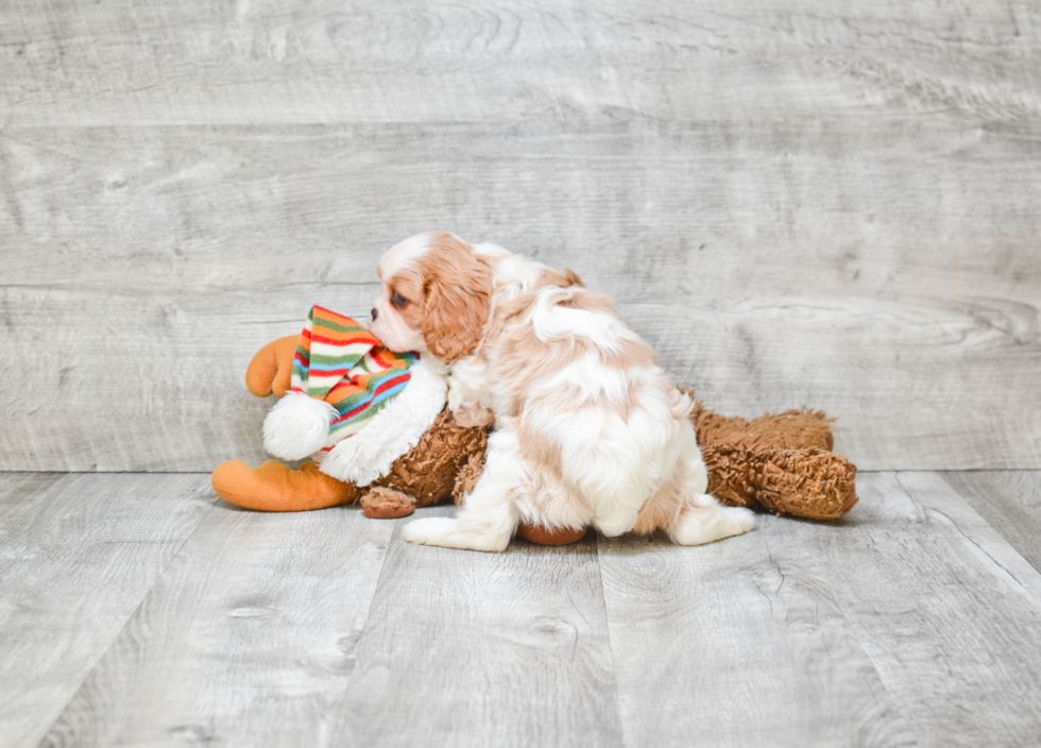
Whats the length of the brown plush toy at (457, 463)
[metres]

About 0.455 metres

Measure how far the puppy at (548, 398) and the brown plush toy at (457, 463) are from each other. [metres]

About 0.116 metres

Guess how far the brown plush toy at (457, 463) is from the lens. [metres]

About 0.851 metres

